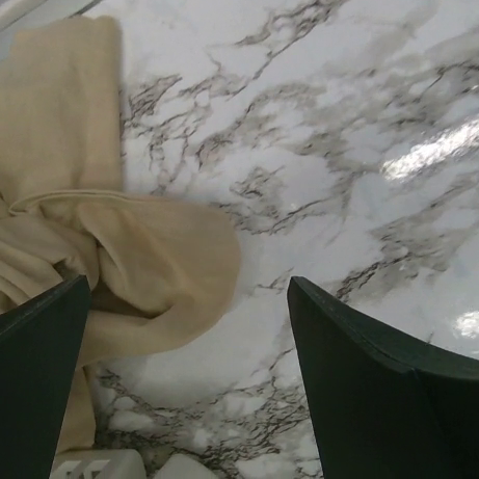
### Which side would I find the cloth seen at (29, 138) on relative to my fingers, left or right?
Left.

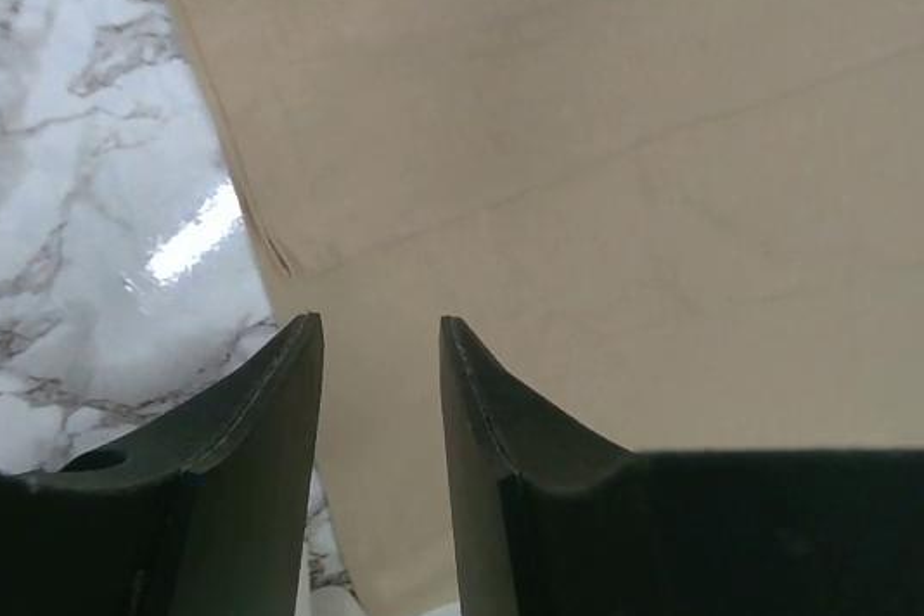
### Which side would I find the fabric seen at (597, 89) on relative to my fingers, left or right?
Right.

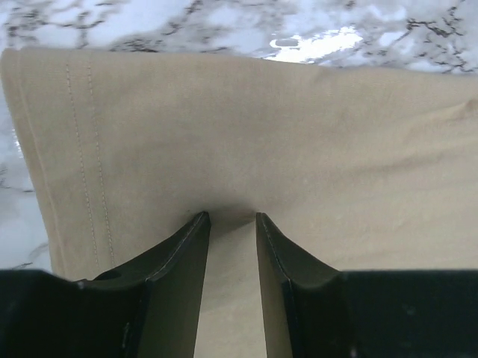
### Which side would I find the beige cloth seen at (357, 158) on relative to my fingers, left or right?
Right.

